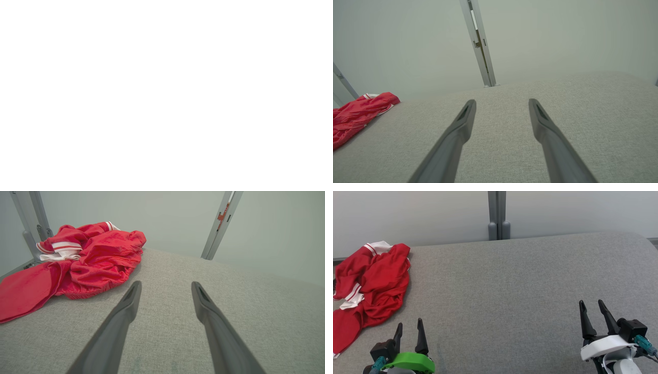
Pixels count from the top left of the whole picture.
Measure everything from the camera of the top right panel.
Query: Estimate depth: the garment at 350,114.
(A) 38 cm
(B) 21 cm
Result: A
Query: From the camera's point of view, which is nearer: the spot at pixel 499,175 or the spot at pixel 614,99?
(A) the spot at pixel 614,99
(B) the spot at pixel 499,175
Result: B
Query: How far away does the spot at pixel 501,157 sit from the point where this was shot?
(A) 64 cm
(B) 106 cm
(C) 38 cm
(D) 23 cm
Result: D
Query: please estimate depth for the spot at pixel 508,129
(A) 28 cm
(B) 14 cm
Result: A
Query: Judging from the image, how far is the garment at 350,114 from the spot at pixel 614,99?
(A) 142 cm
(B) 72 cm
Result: B
